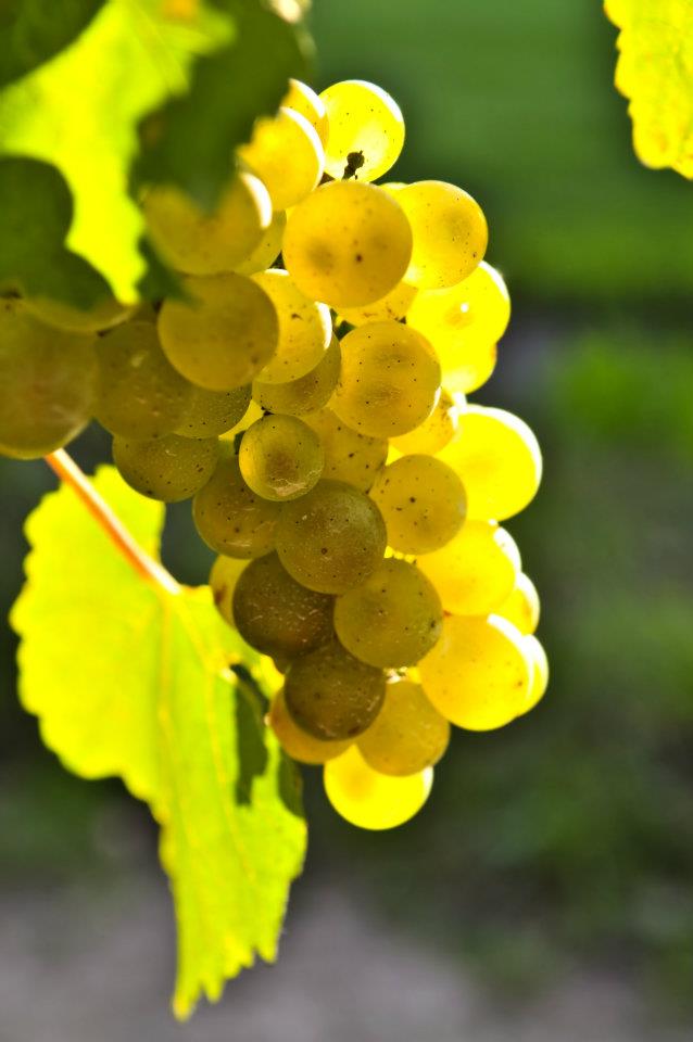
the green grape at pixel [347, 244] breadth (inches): 0.5
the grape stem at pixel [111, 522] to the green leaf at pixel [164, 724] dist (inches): 1.5
